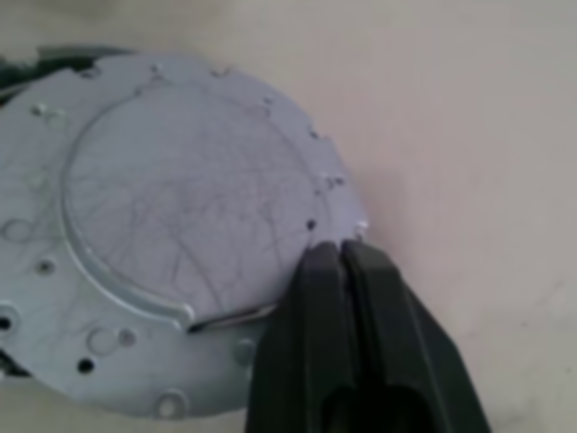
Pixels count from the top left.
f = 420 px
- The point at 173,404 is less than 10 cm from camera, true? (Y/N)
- Y.
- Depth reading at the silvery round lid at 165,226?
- 9.0 cm.
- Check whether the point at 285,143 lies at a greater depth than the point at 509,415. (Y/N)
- N.
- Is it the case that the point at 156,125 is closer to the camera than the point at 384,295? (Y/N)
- N.
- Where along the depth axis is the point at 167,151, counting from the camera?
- 10.0 cm.
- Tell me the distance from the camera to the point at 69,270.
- 8.3 cm.
